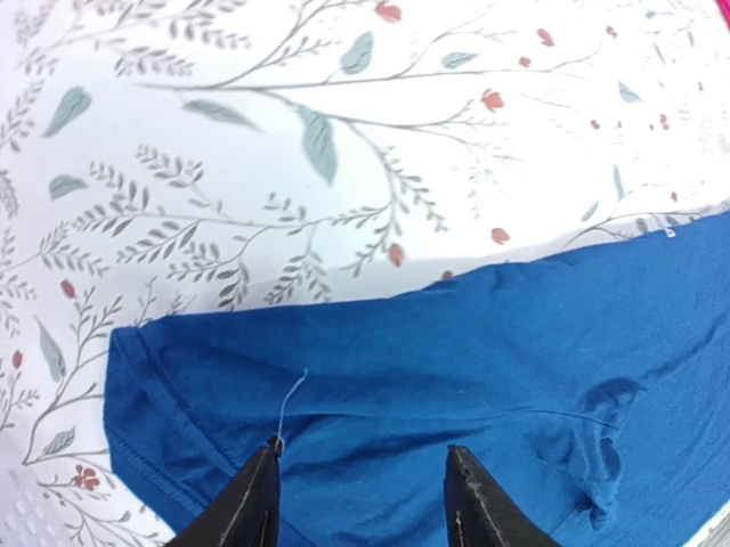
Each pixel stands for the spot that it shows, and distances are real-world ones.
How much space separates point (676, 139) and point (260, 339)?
1.089 feet

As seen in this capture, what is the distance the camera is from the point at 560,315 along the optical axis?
0.191 metres

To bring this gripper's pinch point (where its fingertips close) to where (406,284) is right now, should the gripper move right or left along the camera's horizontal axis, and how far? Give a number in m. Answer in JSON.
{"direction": "right", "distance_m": 0.020}

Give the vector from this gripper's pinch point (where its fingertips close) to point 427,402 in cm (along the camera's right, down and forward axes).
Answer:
(3.0, 1.0, 7.6)

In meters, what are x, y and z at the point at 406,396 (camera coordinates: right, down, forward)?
(0.020, 0.058, 0.168)

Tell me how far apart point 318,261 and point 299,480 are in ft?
0.340

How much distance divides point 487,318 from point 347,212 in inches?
3.31

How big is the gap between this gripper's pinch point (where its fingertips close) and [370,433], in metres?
0.079

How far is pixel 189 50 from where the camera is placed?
15.6 cm

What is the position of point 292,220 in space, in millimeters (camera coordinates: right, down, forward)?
(-30, -21, 167)

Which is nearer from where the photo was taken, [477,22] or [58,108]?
[58,108]

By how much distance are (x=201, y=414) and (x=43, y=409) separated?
0.089m

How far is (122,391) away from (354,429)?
0.353 ft

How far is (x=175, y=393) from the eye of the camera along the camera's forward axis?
5.86 inches

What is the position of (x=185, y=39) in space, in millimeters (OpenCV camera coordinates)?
(-87, -113, 156)

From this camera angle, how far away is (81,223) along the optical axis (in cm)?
14.6

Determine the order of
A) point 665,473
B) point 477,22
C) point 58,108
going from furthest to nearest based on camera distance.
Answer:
point 665,473 → point 477,22 → point 58,108

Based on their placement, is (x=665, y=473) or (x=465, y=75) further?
(x=665, y=473)

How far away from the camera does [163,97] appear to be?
0.154 m

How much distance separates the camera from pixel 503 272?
185 millimetres

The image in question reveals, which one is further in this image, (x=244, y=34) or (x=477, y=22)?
(x=477, y=22)

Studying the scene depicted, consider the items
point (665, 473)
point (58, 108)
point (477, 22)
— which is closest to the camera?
point (58, 108)

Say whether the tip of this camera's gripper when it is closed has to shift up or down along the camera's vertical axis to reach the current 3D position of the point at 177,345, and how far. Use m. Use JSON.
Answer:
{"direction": "up", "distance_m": 0.019}

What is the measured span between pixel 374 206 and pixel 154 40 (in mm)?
141

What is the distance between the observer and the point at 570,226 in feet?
0.655

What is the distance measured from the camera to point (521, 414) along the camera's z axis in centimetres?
18.2

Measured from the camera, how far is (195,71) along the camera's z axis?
0.157m
